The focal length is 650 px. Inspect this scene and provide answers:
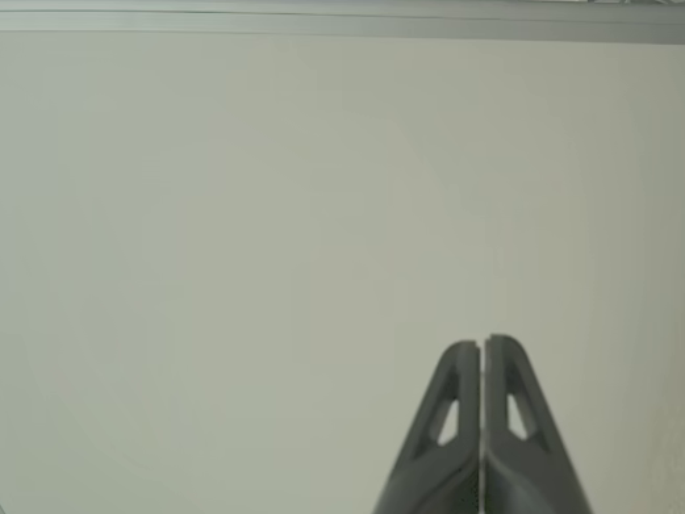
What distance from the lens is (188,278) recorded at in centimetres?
86.4

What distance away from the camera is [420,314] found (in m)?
0.822

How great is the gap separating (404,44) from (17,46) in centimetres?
40.7

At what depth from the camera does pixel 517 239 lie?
0.745 m

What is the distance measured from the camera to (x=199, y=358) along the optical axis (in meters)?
0.922

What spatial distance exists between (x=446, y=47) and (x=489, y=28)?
0.048 m

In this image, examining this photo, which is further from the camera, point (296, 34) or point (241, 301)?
point (241, 301)

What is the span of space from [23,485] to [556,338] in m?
0.864

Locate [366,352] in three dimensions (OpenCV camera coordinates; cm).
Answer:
(3.0, 12.7, 86.7)

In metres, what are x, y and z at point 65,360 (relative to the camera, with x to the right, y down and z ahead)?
(-0.372, 0.144, 0.967)

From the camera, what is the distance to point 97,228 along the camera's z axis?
2.808 ft

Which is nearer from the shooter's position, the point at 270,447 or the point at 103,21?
the point at 103,21

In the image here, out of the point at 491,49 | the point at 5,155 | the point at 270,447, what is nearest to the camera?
the point at 491,49

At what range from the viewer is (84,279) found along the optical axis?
897 mm

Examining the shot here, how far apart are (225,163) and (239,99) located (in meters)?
0.078

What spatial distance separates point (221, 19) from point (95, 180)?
25.2 centimetres

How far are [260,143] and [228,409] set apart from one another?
0.401 metres

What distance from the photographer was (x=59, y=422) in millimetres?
1027

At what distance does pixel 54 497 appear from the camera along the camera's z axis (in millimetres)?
1108

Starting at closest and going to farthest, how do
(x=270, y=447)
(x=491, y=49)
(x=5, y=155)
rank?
(x=491, y=49)
(x=5, y=155)
(x=270, y=447)

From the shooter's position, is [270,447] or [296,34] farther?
[270,447]

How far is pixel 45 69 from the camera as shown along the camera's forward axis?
2.536 ft

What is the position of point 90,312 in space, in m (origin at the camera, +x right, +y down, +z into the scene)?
(-0.321, 0.074, 0.918)
